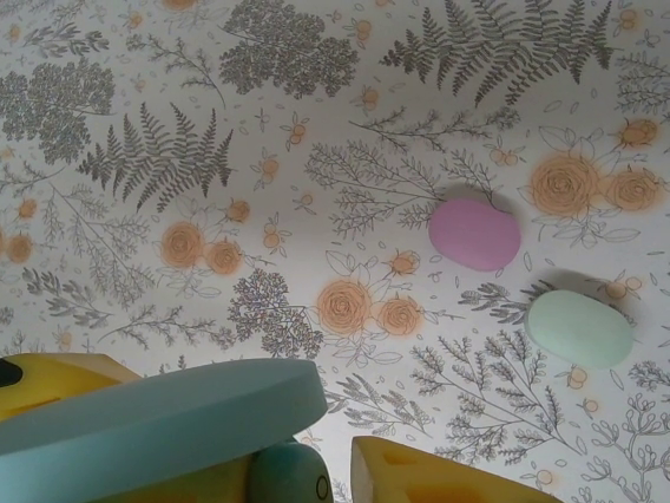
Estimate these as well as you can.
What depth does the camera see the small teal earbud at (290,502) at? 7.9 centimeters
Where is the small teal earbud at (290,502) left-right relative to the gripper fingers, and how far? 0.2 centimeters to the left
